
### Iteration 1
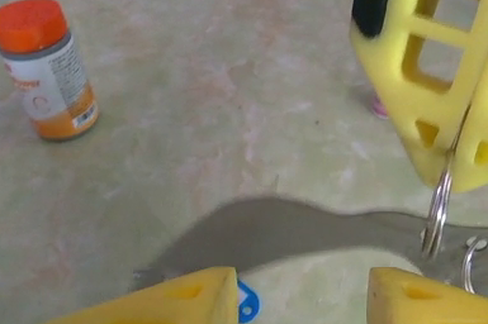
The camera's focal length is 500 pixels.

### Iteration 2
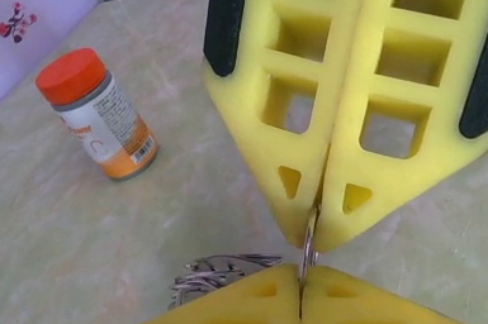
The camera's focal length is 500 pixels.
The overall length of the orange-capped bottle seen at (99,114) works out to 11.5cm.
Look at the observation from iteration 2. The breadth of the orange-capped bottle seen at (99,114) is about 5.1cm.
